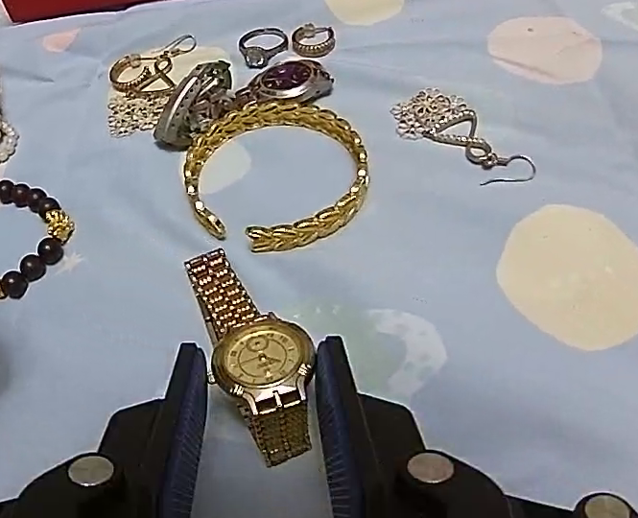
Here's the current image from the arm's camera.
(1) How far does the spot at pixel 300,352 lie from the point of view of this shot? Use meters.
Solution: Looks like 0.128 m.
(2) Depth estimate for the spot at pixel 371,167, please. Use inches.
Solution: 7.3 in.
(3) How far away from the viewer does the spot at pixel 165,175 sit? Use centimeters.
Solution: Roughly 19.2 cm from the viewpoint.
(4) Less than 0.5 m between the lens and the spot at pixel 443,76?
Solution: Yep
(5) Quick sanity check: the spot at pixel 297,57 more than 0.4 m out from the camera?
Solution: Nope
